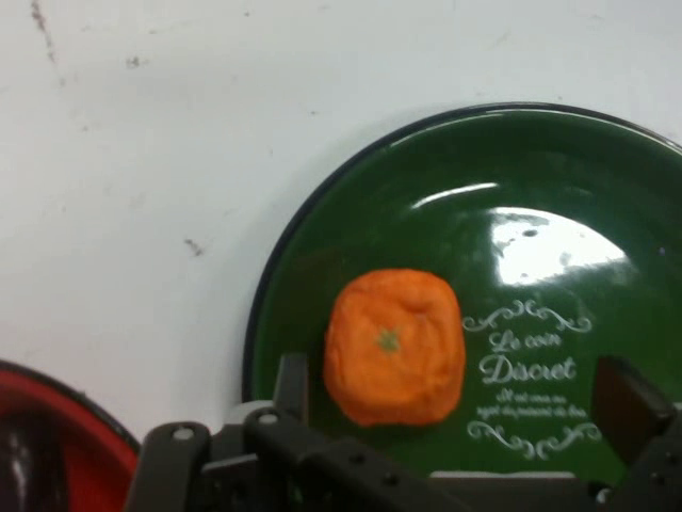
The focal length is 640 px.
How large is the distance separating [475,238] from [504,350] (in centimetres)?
5.0

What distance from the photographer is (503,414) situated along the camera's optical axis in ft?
0.875

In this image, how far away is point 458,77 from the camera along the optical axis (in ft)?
1.024

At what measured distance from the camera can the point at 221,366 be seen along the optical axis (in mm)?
281

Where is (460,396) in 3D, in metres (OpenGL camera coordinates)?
(0.049, -0.059, -0.268)

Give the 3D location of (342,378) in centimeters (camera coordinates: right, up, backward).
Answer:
(0.0, -4.7, -24.5)

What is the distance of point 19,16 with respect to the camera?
33.2 centimetres

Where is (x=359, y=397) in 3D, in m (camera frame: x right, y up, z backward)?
(0.007, -0.054, -0.243)

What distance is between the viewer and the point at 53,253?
0.298 meters

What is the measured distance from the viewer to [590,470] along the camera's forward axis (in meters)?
0.260

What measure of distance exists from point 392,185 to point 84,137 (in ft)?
0.498

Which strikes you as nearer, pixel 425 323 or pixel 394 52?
pixel 425 323

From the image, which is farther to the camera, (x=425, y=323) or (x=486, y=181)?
(x=486, y=181)

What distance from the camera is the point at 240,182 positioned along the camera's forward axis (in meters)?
0.303

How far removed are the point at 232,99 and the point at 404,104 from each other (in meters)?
0.083

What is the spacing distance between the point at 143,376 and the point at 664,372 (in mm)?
220

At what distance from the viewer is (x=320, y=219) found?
0.268m

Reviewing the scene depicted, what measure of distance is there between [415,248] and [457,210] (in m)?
0.026

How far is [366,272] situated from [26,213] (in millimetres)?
162

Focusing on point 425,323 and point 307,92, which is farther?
point 307,92

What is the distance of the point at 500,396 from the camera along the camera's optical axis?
268 mm
